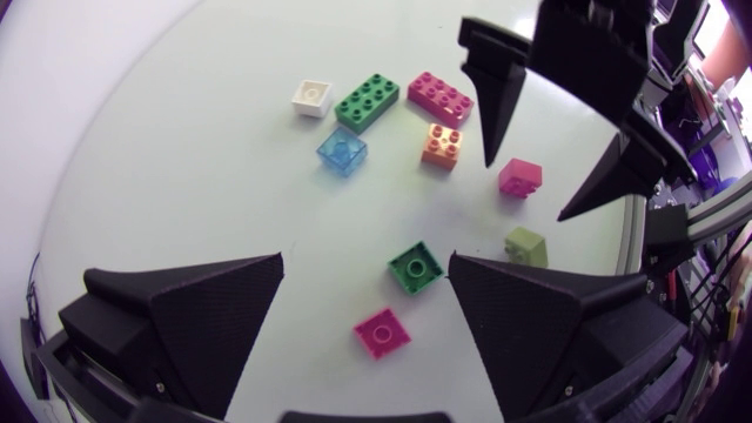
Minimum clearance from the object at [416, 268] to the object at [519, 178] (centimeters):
9
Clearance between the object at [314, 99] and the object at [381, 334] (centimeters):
18
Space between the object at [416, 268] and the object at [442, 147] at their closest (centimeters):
7
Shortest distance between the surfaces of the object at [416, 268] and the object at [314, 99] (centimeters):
15
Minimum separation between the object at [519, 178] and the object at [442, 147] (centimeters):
4
